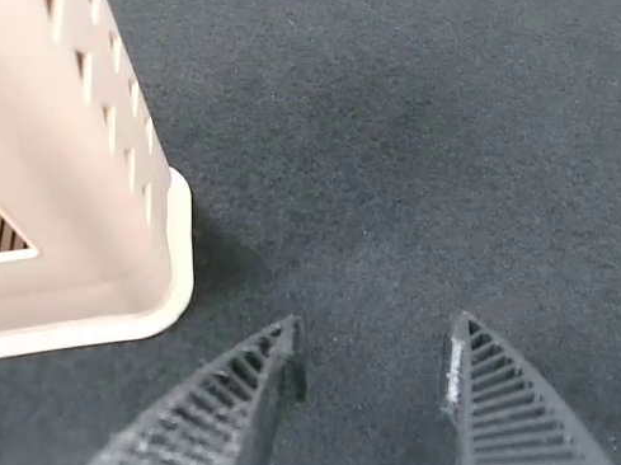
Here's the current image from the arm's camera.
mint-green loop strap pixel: Not in this picture
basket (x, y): [56, 137]
